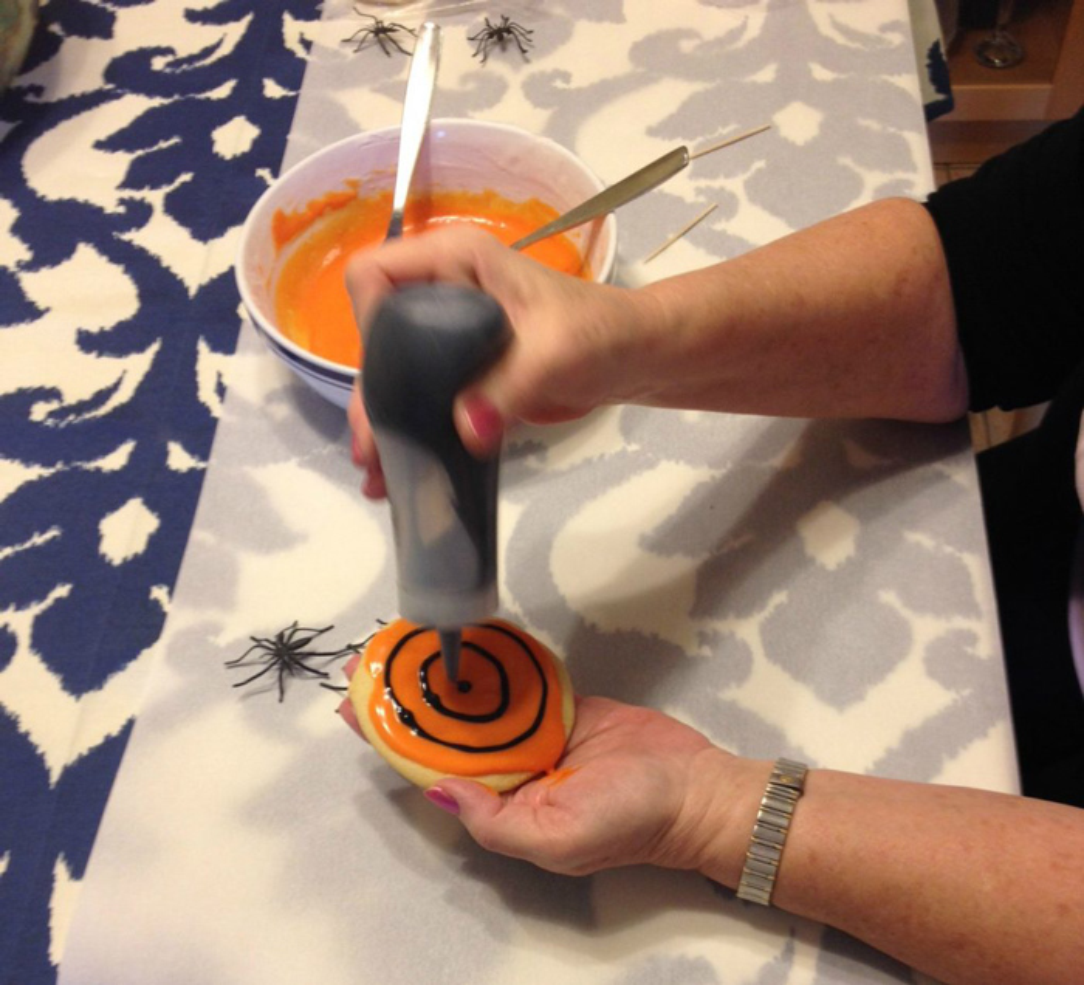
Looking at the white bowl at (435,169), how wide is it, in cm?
17.7
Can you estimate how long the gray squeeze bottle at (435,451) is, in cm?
13.5
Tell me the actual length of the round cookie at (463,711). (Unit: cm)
9.1
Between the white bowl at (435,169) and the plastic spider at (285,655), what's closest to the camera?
plastic spider
